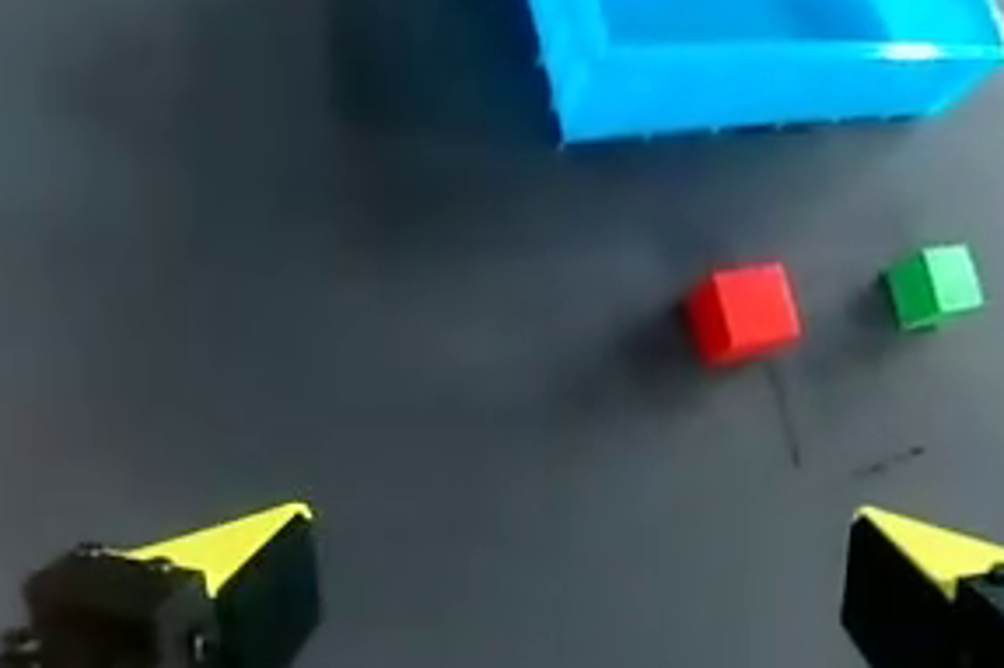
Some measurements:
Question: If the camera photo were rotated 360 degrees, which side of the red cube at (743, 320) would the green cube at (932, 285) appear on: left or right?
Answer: right

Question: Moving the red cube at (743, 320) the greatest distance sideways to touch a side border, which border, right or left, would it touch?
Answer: left

